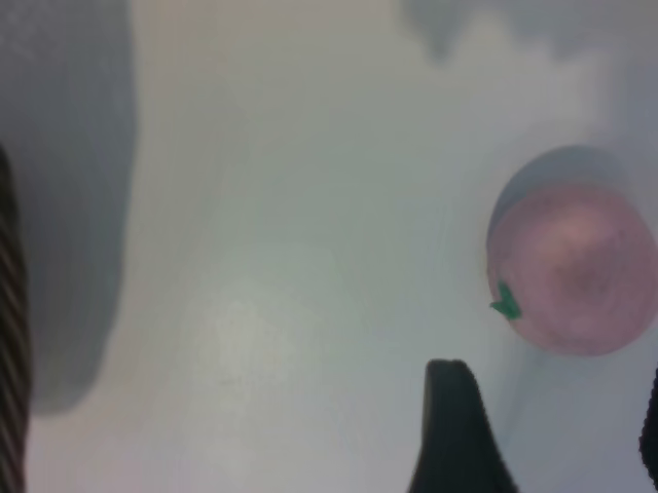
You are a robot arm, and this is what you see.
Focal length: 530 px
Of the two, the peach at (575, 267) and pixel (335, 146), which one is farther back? pixel (335, 146)
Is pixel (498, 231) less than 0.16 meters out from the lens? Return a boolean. False
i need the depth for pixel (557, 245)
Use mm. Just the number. 208
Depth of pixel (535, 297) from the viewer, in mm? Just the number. 210
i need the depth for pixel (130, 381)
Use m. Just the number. 0.258
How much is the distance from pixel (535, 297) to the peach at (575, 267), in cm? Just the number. 1.9
